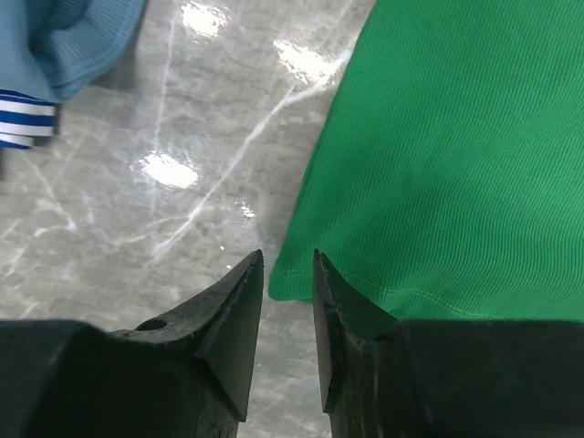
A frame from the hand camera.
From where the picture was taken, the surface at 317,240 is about 17.3 centimetres away.
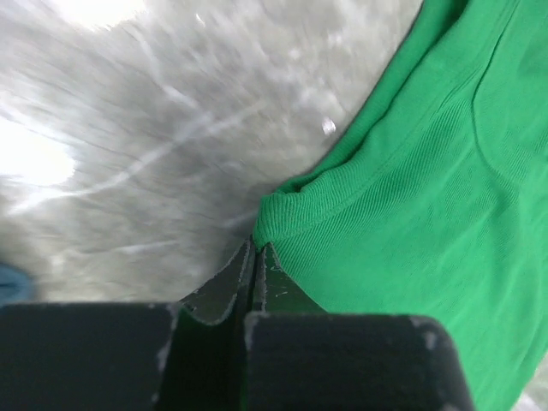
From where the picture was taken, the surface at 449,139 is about 18.0 centimetres away.
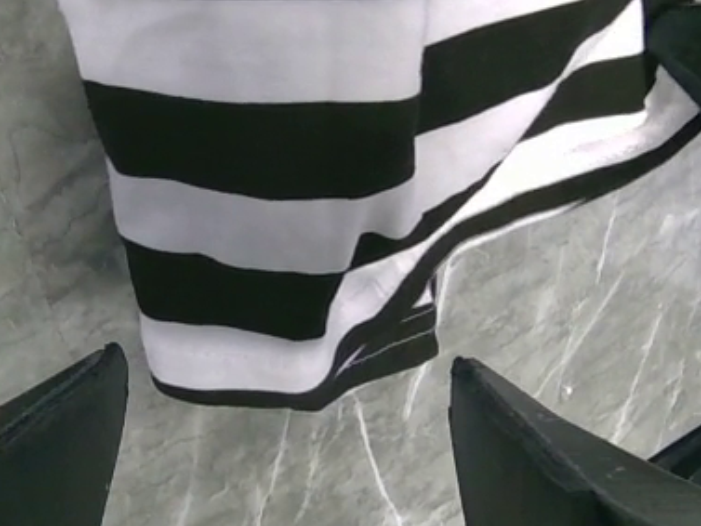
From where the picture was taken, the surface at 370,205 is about 15.6 centimetres away.
